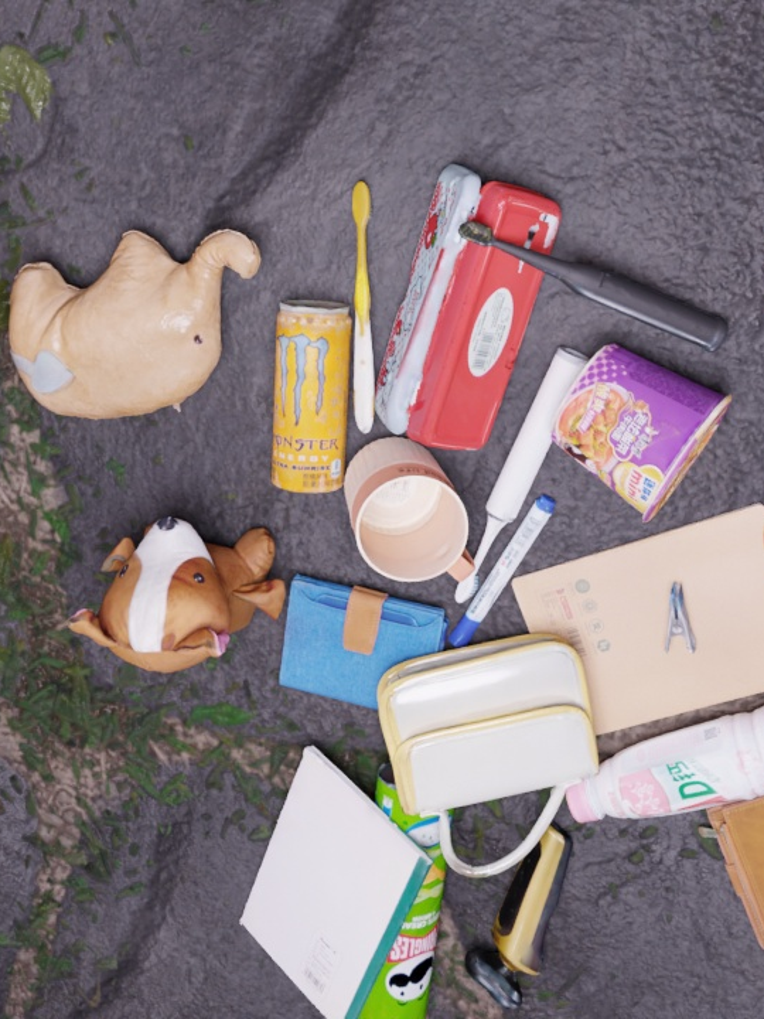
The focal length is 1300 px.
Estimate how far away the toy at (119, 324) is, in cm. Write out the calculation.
Opposite edges: (15, 275), (255, 275)
Physical size across the line of sight ≈ 18.9 cm
Apparent size = 255 − 15 = 240 px
Depth = focal length × physical size / apparent size = 1300 × 18.9 / 240 = 102.4 cm
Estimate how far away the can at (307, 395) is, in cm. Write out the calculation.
Opposite edges: (315, 300), (308, 493)
Physical size across the line of sight ≈ 15.1 cm
Apparent size = √((315 − 308)² + (493 − 300)²) = 193 px
Depth = focal length × physical size / apparent size = 1300 × 15.1 / 193 = 101.7 cm
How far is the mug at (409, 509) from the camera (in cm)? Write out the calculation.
Opposite edges: (406, 438), (407, 583)
Physical size across the line of sight ≈ 11.1 cm
Apparent size = √((407 − 406)² + (583 − 438)²) = 145 px
Depth = focal length × physical size / apparent size = 1300 × 11.1 / 145 = 99.5 cm
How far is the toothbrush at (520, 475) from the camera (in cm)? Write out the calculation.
Opposite edges: (574, 349), (460, 602)
Physical size across the line of sight ≈ 21.7 cm
Apparent size = √((574 − 460)² + (602 − 349)²) = 277 px
Depth = focal length × physical size / apparent size = 1300 × 21.7 / 277 = 101.8 cm
